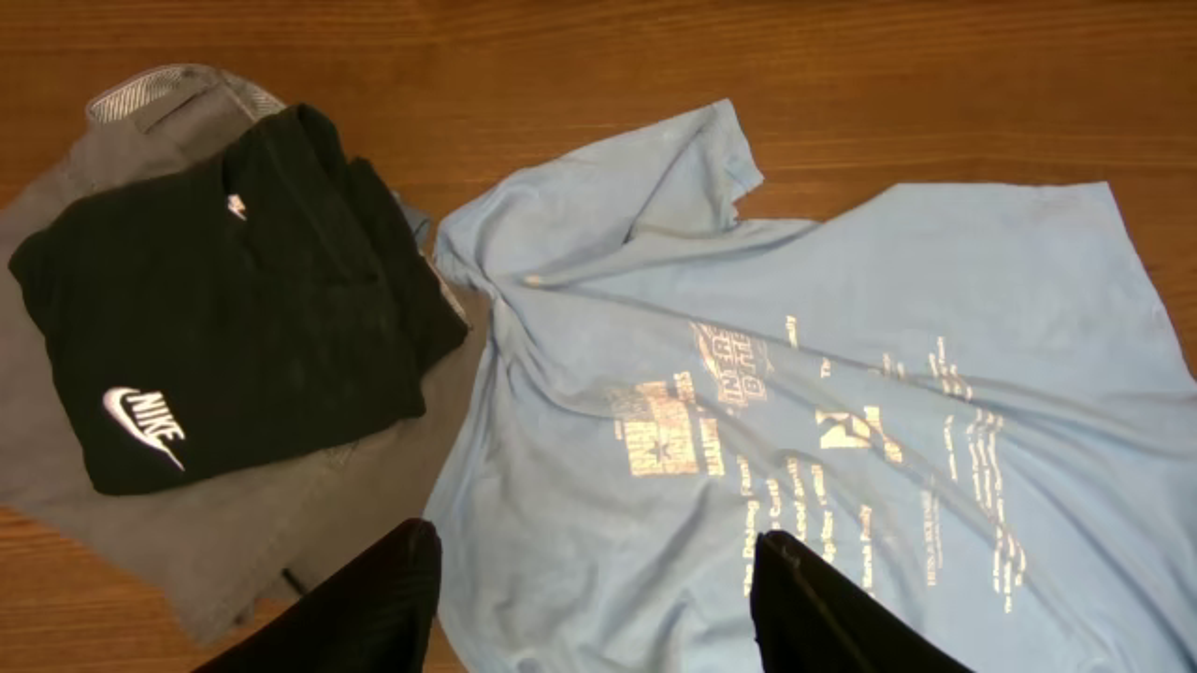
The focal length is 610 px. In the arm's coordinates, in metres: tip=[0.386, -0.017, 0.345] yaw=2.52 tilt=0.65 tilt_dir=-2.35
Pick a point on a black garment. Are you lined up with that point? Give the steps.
Black garment: at (247, 333)
Spot straight below the gripper: (541, 472)
Gap right in the image: about -0.152 m
Gap up in the image: about 0.071 m
Image right, in the arm's axes = (cos(yaw), sin(yaw)) = (cos(2.52), sin(2.52)) = (-0.813, 0.582)
Image up, in the arm's axes = (-sin(yaw), cos(yaw)) = (-0.582, -0.813)
Move = gap right * image right + gap up * image up = -0.152 * (-0.813, 0.582) + 0.071 * (-0.582, -0.813) = (0.082, -0.146) m
Target = tip + move = (0.386, -0.017) + (0.082, -0.146) = (0.468, -0.163) m
Length of the move = sqrt(0.082^2 + (-0.146)^2) = 0.167 m
Lined up (within 0.02 m)? 0.167 >= 0.02, so no
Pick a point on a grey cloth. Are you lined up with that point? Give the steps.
Grey cloth: at (206, 539)
Spot straight below the gripper: (541, 472)
Gap right in the image: about -0.177 m
Gap up in the image: about -0.033 m
Image right, in the arm's axes = (cos(yaw), sin(yaw)) = (cos(2.52), sin(2.52)) = (-0.813, 0.582)
Image up, in the arm's axes = (-sin(yaw), cos(yaw)) = (-0.582, -0.813)
Move = gap right * image right + gap up * image up = -0.177 * (-0.813, 0.582) + (-0.033) * (-0.582, -0.813) = (0.163, -0.076) m
Target = tip + move = (0.386, -0.017) + (0.163, -0.076) = (0.549, -0.093) m
Length of the move = sqrt(0.163^2 + (-0.076)^2) = 0.180 m
Lined up (within 0.02 m)? 0.180 >= 0.02, so no
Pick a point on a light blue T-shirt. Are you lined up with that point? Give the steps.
Light blue T-shirt: at (887, 382)
Spot straight below the gripper: (541, 472)
Gap right in the image: about 0.270 m
Gap up in the image: about 0.070 m
Image right, in the arm's axes = (cos(yaw), sin(yaw)) = (cos(2.52), sin(2.52)) = (-0.813, 0.582)
Image up, in the arm's axes = (-sin(yaw), cos(yaw)) = (-0.582, -0.813)
Move = gap right * image right + gap up * image up = 0.270 * (-0.813, 0.582) + 0.070 * (-0.582, -0.813) = (-0.260, 0.100) m
Target = tip + move = (0.386, -0.017) + (-0.260, 0.100) = (0.126, 0.083) m
Length of the move = sqrt((-0.260)^2 + 0.100^2) = 0.279 m
Lined up (within 0.02 m)? 0.279 >= 0.02, so no
